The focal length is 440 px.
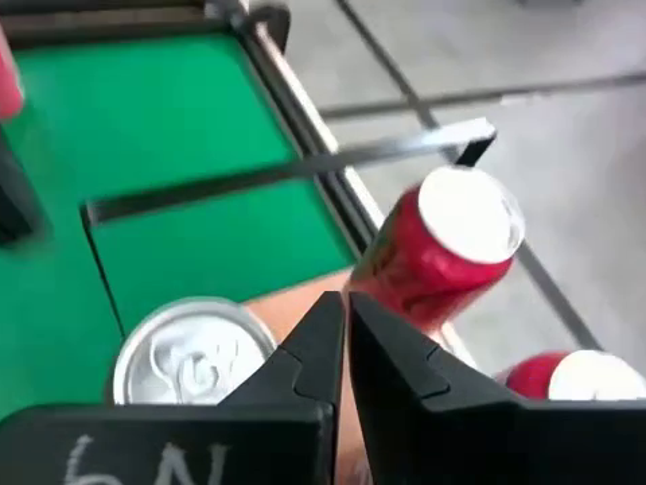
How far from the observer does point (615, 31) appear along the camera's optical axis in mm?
2821

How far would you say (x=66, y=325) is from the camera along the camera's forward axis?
0.983 ft

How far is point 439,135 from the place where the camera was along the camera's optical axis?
22.2 cm

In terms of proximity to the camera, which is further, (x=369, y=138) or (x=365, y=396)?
(x=369, y=138)

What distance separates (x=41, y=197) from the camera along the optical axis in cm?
34.6

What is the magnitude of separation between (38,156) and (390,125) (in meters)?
1.595

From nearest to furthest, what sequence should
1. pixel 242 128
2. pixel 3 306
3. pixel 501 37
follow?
pixel 3 306 → pixel 242 128 → pixel 501 37

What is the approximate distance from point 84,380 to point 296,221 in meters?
0.207

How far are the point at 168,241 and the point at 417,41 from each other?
221.2cm

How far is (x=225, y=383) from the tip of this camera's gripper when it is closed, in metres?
0.058

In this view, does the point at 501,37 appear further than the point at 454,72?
Yes

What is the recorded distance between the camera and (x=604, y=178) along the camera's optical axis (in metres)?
1.968

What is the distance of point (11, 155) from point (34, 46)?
1.352 ft

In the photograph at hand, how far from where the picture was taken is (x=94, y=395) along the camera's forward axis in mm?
281

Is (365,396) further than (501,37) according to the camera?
No

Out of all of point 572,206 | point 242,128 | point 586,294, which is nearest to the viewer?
point 242,128

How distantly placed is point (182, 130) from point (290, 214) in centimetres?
13.8

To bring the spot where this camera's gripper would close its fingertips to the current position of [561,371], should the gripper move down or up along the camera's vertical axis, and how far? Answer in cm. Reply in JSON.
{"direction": "down", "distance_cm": 3.4}

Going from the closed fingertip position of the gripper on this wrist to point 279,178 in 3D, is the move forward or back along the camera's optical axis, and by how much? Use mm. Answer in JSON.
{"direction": "forward", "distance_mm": 72}

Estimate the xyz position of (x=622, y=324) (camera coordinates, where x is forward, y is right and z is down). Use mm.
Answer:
(1542, 1045, 284)

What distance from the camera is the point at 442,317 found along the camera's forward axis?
0.783 feet

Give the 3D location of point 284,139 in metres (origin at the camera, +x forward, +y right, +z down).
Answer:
(0.448, -0.040, -0.106)

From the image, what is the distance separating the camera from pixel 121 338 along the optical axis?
11.99 inches

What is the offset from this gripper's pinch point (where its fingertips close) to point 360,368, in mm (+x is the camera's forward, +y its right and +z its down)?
(-21, 0, 7)

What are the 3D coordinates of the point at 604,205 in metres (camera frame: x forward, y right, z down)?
(1.870, 1.194, -0.157)

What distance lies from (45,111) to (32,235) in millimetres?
354

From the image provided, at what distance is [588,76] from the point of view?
2.432 m
